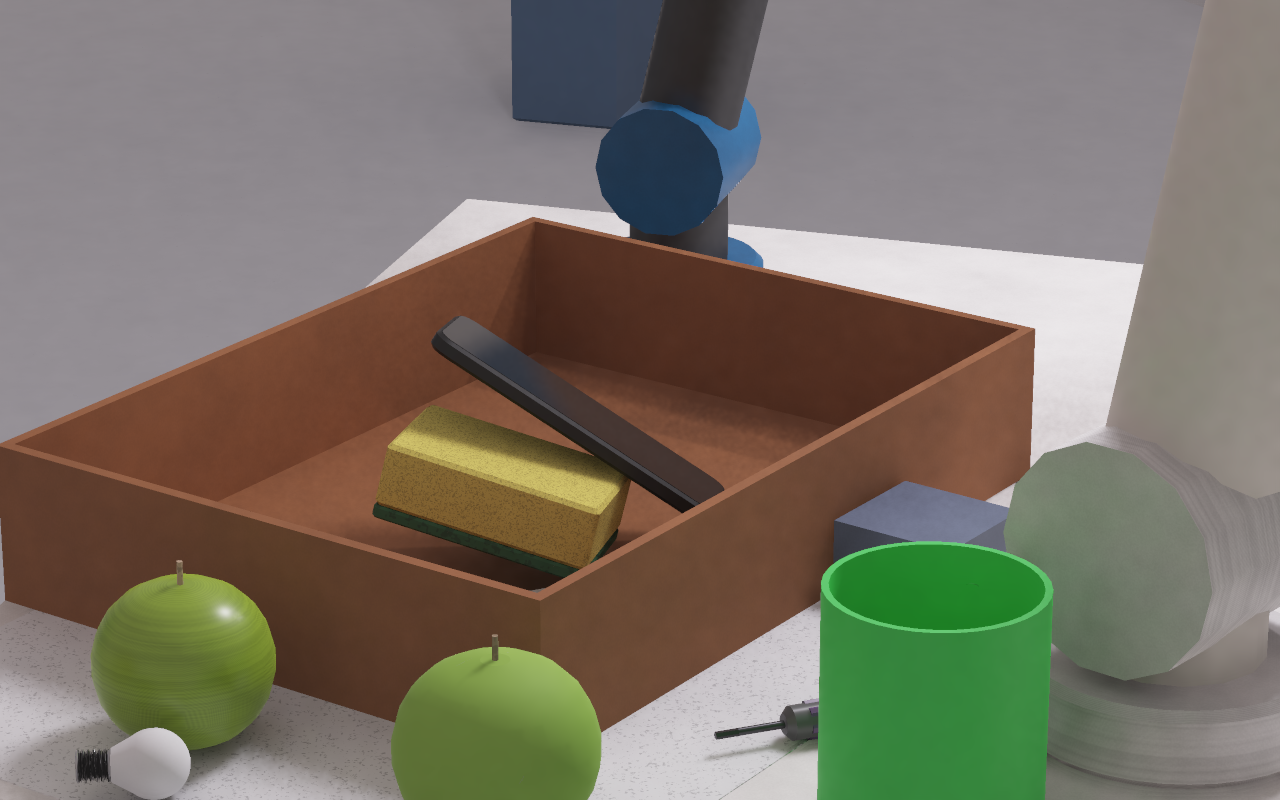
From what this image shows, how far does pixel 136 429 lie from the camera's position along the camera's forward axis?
6.083 ft

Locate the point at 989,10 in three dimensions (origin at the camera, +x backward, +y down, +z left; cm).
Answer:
(-516.4, -50.0, -44.9)

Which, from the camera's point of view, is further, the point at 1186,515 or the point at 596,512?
the point at 596,512

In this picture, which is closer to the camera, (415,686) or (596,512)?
(415,686)

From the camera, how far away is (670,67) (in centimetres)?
209.9

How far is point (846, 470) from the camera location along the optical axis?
1.808 meters

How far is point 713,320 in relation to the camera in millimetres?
2035

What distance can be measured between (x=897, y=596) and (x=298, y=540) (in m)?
0.259

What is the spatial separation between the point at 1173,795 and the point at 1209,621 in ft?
0.256

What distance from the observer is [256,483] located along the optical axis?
1936 mm

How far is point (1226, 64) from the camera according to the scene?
153.9 cm

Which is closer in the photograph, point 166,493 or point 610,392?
point 166,493

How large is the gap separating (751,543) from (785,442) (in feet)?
0.788

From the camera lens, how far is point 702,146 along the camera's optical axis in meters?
2.094

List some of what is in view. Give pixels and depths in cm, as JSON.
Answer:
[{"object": "sponge", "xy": [501, 492], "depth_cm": 177.8}, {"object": "bulb", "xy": [139, 764], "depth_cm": 160.7}]

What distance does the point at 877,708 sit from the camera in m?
1.552

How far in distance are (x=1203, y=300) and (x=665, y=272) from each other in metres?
0.513

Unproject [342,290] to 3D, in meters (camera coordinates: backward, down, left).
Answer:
(-4.136, -0.113, 0.306)
